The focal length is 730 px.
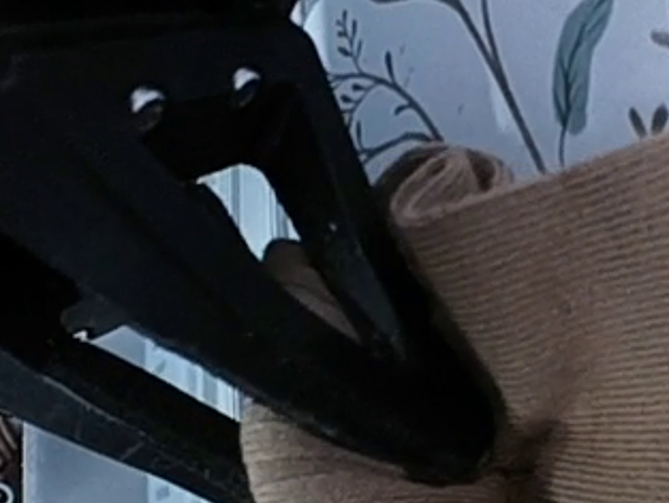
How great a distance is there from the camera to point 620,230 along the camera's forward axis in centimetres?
7.9

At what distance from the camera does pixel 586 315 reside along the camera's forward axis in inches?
3.30

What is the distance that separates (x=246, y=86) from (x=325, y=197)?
2.2 centimetres

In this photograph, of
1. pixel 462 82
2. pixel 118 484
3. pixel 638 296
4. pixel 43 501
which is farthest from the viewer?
pixel 43 501

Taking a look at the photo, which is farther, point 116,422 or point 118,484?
point 118,484

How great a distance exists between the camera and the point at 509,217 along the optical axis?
9.2 cm

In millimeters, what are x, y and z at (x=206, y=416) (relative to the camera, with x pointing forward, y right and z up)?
(103, -19, -24)

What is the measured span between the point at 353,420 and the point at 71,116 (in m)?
0.049

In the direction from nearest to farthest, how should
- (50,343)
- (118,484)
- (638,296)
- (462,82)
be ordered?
(638,296) < (50,343) < (462,82) < (118,484)

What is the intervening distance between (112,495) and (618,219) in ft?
0.915

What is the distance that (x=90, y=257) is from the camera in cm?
8.4

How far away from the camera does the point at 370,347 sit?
0.335 feet

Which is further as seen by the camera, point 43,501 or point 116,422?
point 43,501

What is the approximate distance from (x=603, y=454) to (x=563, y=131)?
50 mm

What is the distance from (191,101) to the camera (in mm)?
101

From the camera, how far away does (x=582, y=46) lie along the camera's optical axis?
0.105 m

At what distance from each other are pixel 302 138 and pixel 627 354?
0.061 metres

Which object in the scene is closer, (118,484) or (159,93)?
(159,93)

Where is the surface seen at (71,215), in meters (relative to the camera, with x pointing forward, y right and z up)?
(0.081, -0.031, 0.004)

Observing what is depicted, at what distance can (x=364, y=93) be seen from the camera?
6.32 inches

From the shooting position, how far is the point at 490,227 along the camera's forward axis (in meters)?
0.095

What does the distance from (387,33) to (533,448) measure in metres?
0.100

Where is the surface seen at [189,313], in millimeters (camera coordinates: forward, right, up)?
(85, -17, -7)
